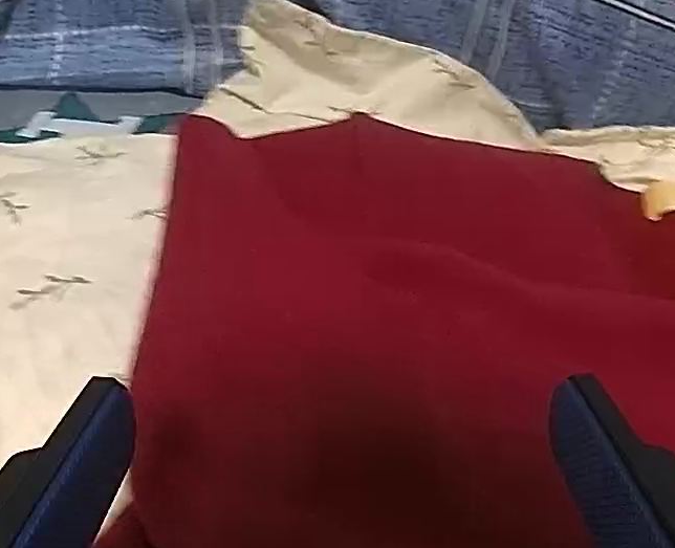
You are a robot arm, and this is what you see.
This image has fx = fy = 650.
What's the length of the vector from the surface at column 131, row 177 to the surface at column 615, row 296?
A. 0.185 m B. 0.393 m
A
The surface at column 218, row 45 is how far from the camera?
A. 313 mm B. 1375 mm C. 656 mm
A
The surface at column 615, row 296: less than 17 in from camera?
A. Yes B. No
A
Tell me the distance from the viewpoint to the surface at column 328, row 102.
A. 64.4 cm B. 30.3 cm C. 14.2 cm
B
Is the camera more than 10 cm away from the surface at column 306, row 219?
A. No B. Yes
B
